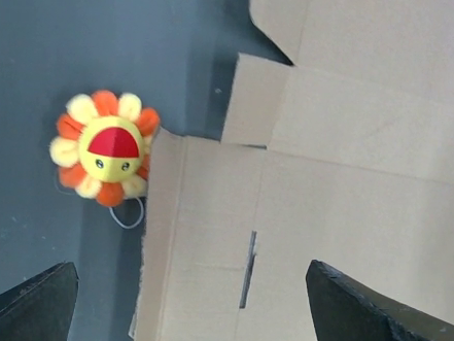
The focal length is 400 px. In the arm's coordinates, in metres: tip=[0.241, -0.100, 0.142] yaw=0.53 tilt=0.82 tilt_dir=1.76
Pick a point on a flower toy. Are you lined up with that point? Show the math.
Flower toy: pixel (106, 148)
Where the gripper would land if lowered straight down: (145, 242)
Error right in the image ≈ -0.016 m
Error up in the image ≈ 0.051 m
Image right, in the arm's axes = (cos(yaw), sin(yaw)) = (cos(0.53), sin(0.53)) = (0.863, 0.506)
Image up, in the arm's axes = (-sin(yaw), cos(yaw)) = (-0.506, 0.863)
Move = error right × image right + error up × image up = -0.016 × (0.863, 0.506) + 0.051 × (-0.506, 0.863) = (-0.040, 0.036) m
Goal = tip + move = (0.241, -0.100) + (-0.040, 0.036) = (0.201, -0.064) m
Length of the move = √((-0.040)² + 0.036²) = 0.054 m
Lined up (within 0.02 m)? 0.054 ≥ 0.02, so no
